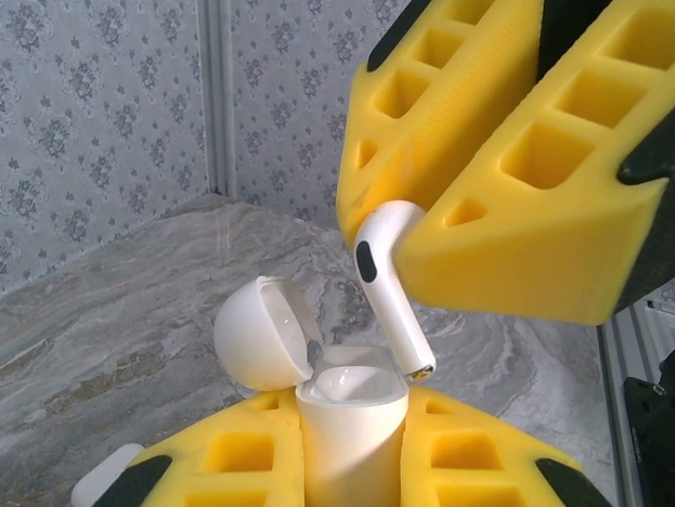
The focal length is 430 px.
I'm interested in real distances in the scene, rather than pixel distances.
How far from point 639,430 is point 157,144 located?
0.766m

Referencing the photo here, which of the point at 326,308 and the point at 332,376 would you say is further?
the point at 326,308

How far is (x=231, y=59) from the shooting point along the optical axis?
76.5 cm

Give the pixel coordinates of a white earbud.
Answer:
(389, 287)

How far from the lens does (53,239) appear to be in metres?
0.590

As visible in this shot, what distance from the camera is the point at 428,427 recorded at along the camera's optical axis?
0.225 feet

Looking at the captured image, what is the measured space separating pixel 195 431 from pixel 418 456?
35mm

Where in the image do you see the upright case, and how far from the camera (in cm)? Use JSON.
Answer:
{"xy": [351, 410], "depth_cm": 6.4}

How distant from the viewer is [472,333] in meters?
0.552

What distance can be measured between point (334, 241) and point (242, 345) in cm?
64.3

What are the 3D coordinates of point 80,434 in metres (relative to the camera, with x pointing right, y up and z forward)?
(-0.231, -0.163, 0.378)

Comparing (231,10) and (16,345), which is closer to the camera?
(16,345)

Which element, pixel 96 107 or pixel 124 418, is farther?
pixel 96 107

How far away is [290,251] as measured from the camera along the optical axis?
0.675 m

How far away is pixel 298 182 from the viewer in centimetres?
82.4

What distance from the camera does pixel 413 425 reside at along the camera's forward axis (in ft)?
0.226

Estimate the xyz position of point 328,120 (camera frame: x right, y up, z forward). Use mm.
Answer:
(-15, 231, 742)

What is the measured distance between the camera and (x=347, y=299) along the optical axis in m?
0.584
